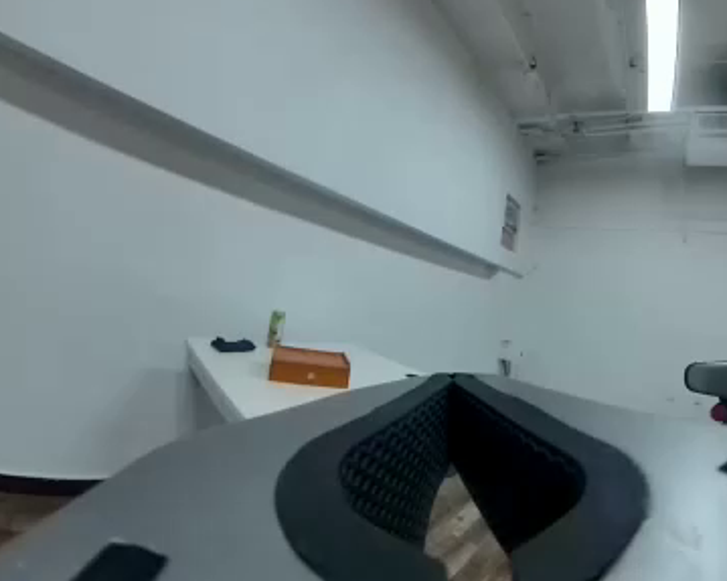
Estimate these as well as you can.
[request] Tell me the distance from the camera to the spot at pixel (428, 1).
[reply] Roughly 1.48 m from the viewpoint.
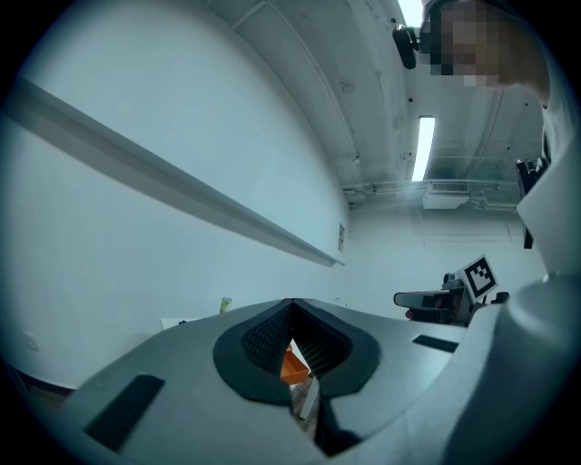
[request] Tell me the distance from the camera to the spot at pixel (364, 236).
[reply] Roughly 2.99 m from the viewpoint.
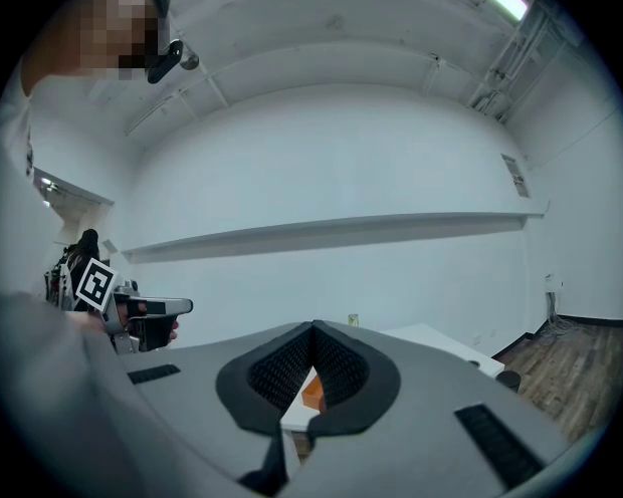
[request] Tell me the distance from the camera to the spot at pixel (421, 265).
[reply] Roughly 0.93 m from the viewpoint.
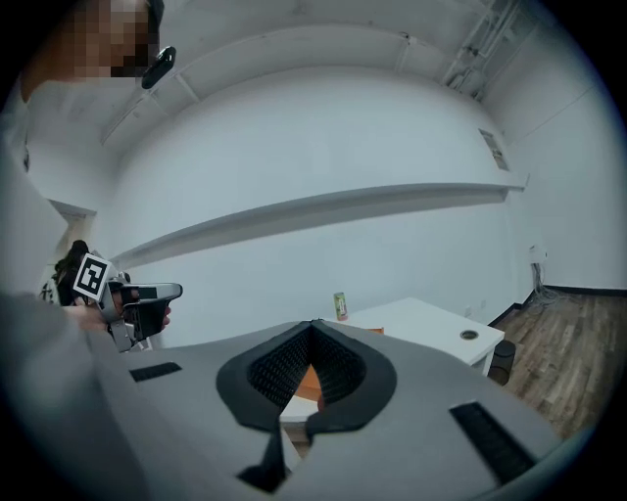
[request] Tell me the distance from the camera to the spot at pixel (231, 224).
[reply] Roughly 1.00 m from the viewpoint.
